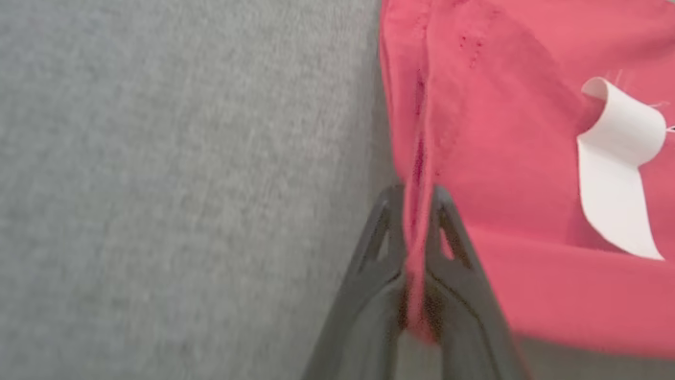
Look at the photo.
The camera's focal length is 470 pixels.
what is distance of the spot at pixel (115,145) to the camera
No need to be exact.
12 cm

how far apart the spot at pixel (103,122) and the spot at pixel (170,282)
No need to be exact.
4 cm

Tell me if the spot at pixel (493,194) is beyond 20 cm from the camera.
no

For this image, determine the depth of the spot at pixel (11,93). No need to be exact.
11 cm

Guess how far the spot at pixel (273,300) is from the lens. No need to be exact.
12 cm

